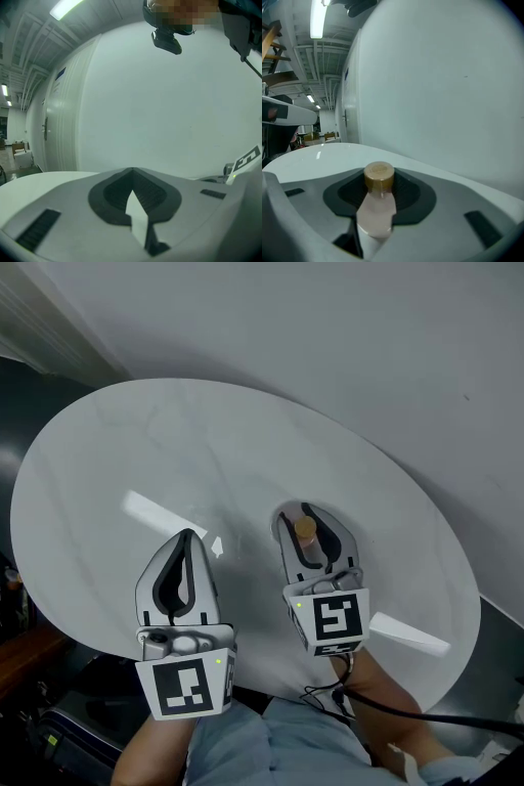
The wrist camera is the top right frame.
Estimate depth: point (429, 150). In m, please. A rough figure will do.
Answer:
0.22
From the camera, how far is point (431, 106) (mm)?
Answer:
195
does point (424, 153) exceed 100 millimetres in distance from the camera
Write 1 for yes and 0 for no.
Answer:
1
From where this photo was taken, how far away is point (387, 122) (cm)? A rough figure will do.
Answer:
34
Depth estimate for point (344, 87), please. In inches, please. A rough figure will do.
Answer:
41
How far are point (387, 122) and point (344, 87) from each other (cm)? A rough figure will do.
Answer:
124
